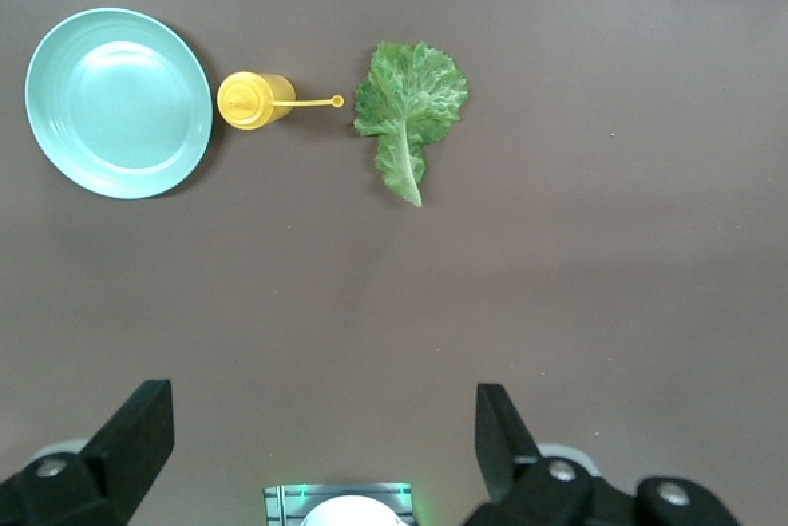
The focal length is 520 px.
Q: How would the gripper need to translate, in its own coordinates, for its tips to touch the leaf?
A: 63 millimetres to the right, 126 millimetres up and 401 millimetres forward.
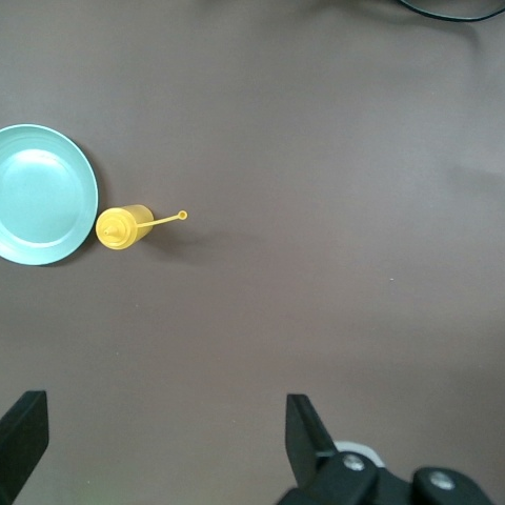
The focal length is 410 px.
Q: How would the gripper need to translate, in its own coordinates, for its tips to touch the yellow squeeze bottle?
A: 68 millimetres to the left, 56 millimetres up and 297 millimetres forward.
